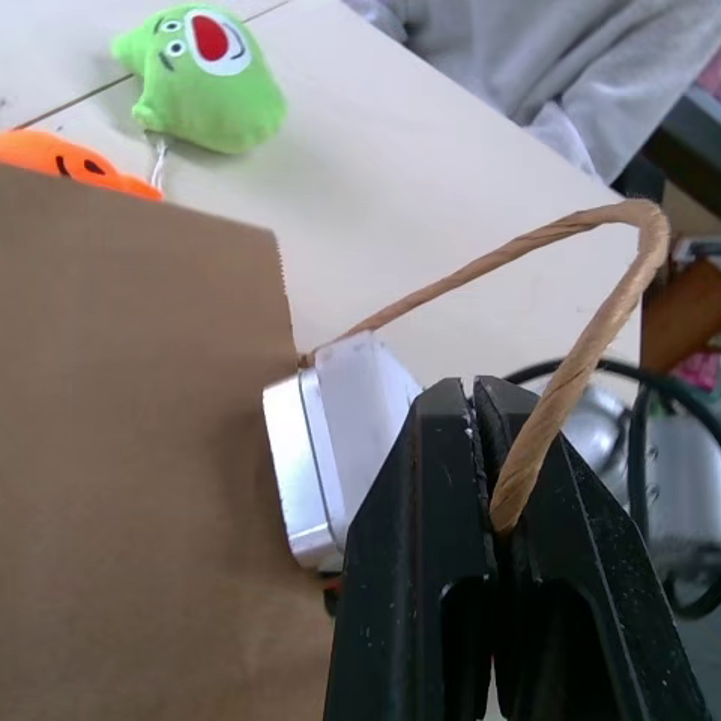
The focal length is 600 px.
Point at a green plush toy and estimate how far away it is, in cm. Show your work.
Position in the image: (214, 96)
Endpoints: (132, 114), (262, 54)
Apparent span = √((262 − 132)² + (114 − 54)²) = 143 px
Real span ≈ 8.3 cm
Depth = focal length × real span / apparent span = 600 × 8.3 / 143 = 34.8 cm
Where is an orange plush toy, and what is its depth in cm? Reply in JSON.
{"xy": [36, 150], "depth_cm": 24.0}
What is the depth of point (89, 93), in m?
0.342
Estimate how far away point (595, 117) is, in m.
0.683
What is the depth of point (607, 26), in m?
0.654
